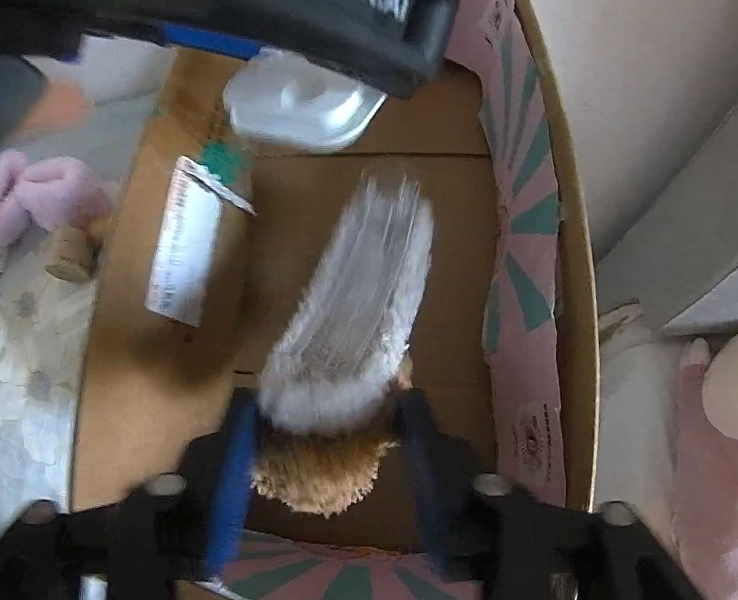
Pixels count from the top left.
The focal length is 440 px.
From the viewpoint of this photo, the fluffy slipper seen at column 353, row 303 is thirteen centimetres away.
The 3D distance between the spot at column 528, row 195 and the fluffy slipper seen at column 353, row 303 comes to nine centimetres.
The nearer to the camera, of the spot at column 455, row 324 and the spot at column 176, row 269, is the spot at column 176, row 269.
The z-distance from the camera to the spot at column 346, row 153 is twenty-five centimetres.
The vector from the spot at column 480, row 436 to the spot at column 455, row 324 has a length of six centimetres.
In terms of distance to the camera, between the spot at column 480, row 436 and the spot at column 528, row 195 the larger belongs to the spot at column 480, row 436.
